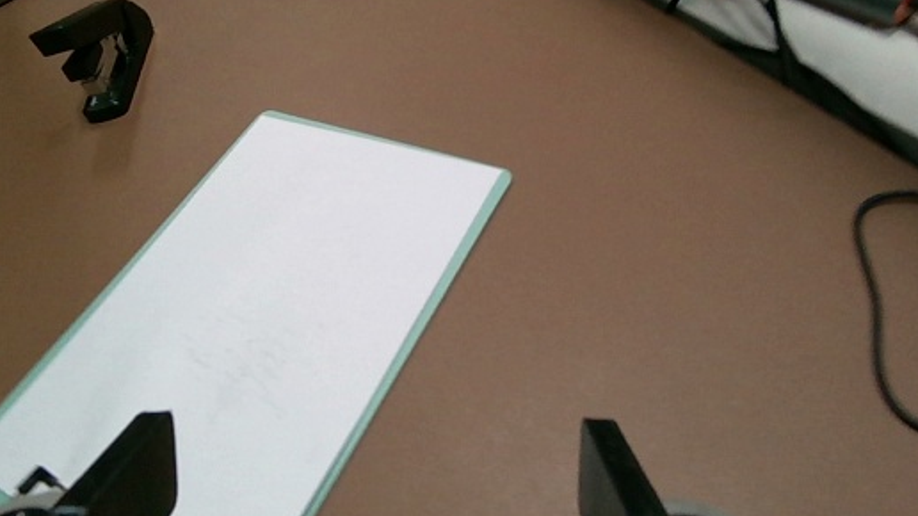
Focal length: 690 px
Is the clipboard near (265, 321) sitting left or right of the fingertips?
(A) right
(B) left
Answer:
B
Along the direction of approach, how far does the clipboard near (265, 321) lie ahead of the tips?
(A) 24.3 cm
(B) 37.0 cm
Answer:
A
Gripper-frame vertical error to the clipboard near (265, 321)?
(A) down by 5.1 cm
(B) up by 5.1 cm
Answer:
A
